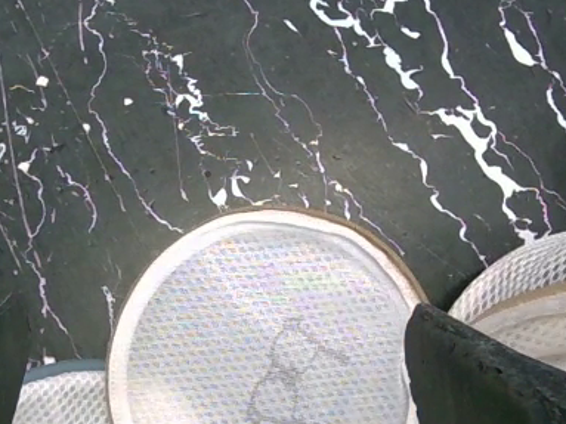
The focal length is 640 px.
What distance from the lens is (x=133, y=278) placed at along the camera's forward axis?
33.1cm

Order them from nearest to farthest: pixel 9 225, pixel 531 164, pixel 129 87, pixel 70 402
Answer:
1. pixel 70 402
2. pixel 9 225
3. pixel 129 87
4. pixel 531 164

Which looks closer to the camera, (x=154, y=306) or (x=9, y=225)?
(x=154, y=306)

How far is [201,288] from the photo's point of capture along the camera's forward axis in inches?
12.07

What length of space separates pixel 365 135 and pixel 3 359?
0.268 meters

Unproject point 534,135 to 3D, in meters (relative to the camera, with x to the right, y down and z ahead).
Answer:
(0.141, -0.043, 0.377)

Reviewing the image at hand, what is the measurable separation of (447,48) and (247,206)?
5.85 inches

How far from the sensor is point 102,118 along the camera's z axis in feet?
1.131

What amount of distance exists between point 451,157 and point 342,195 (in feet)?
0.218

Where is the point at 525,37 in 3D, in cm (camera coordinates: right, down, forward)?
(13.9, -10.1, 38.8)

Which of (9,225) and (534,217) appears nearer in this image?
(9,225)

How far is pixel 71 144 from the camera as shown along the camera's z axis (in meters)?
0.340

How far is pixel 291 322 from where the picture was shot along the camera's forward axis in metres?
0.313

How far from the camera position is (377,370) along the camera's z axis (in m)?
0.314

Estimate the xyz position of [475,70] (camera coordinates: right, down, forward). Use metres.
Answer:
(0.109, -0.081, 0.380)

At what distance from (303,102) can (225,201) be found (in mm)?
72

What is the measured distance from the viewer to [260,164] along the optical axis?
0.352 m

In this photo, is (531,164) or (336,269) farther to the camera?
(531,164)

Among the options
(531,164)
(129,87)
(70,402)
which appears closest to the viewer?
(70,402)

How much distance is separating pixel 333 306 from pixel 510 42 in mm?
193

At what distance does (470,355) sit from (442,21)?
309 millimetres

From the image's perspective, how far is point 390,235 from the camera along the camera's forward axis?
0.355 meters

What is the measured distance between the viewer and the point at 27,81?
0.343 metres
